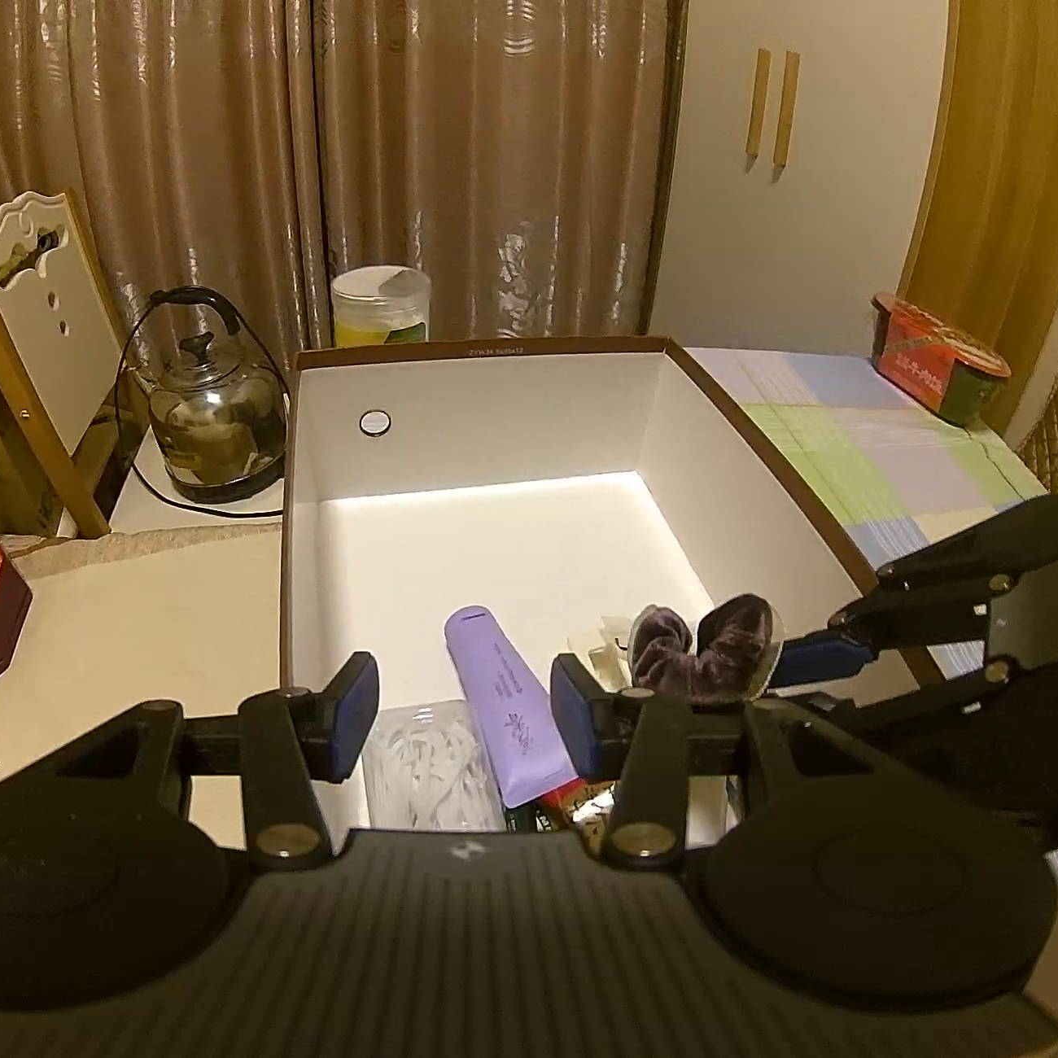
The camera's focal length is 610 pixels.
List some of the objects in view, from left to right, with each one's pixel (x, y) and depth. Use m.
1. glass kettle: [218, 413]; 0.851 m
2. clear plastic container: [385, 303]; 0.460 m
3. clear plastic container: [426, 767]; 0.254 m
4. purple tube: [528, 757]; 0.256 m
5. white storage box: [555, 487]; 0.434 m
6. white cabinet: [761, 254]; 0.965 m
7. red food container: [942, 367]; 0.516 m

